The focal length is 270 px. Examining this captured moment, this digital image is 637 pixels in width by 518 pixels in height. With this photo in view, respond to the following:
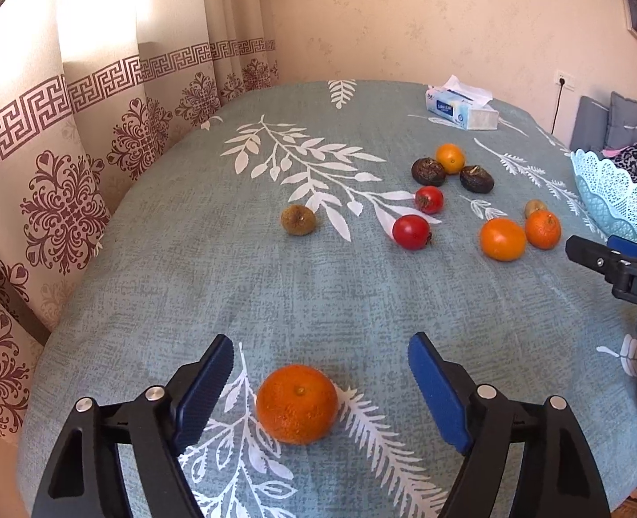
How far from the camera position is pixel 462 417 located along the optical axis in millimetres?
60

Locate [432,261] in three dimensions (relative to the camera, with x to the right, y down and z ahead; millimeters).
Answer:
(84, 2, 192)

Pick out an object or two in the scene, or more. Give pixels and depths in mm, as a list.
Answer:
- lone mandarin (296,404): 104 mm
- grey-green leaf-print tablecloth (278,291): 181 mm

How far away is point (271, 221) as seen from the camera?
0.239 metres

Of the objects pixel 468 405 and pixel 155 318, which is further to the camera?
pixel 155 318

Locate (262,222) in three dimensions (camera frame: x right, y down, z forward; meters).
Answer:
(-0.050, -0.032, 0.239)

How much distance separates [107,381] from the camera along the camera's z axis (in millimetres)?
125

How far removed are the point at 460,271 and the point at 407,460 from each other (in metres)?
0.136

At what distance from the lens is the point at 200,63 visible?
1.467 feet

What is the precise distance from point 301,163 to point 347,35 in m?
1.027

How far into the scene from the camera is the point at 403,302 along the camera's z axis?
16.7cm

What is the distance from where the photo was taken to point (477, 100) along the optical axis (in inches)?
14.76

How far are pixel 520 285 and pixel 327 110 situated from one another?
42.7 centimetres

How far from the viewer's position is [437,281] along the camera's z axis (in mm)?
179

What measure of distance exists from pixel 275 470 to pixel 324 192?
23.5 centimetres

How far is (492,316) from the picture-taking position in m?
0.154

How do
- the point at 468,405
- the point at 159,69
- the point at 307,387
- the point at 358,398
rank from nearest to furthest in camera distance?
1. the point at 468,405
2. the point at 307,387
3. the point at 358,398
4. the point at 159,69

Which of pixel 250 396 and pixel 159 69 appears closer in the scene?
pixel 250 396
